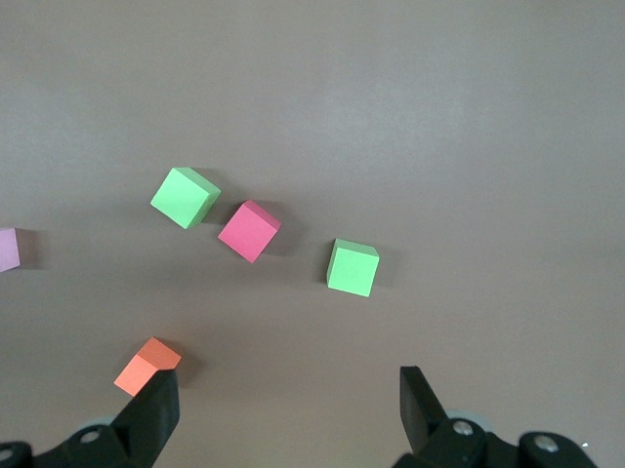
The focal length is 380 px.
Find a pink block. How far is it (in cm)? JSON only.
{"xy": [250, 229], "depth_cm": 50.9}
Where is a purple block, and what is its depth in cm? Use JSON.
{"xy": [10, 255], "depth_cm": 56.5}
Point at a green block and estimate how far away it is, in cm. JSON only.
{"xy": [186, 197], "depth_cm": 50.2}
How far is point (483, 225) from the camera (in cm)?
56.9
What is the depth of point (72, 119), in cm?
54.1
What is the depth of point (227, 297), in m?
0.595
